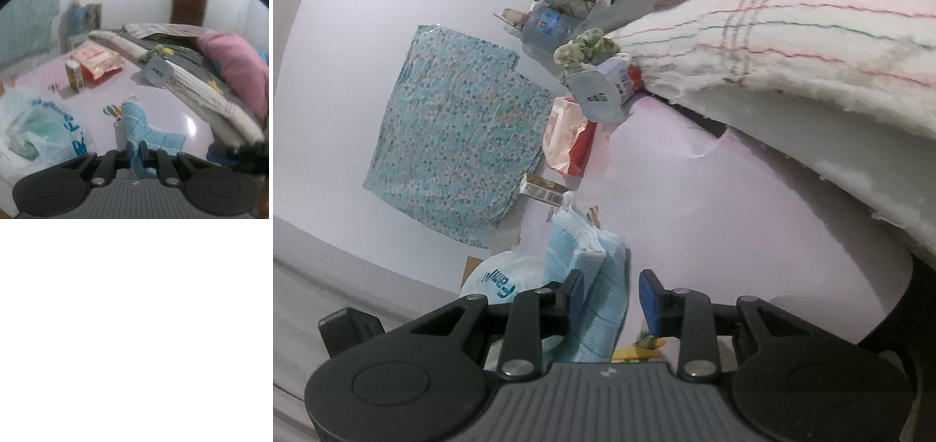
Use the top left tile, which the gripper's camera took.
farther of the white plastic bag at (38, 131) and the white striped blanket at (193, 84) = The white striped blanket.
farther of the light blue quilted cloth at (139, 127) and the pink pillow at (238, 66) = The pink pillow.
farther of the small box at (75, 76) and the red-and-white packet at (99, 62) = The red-and-white packet.
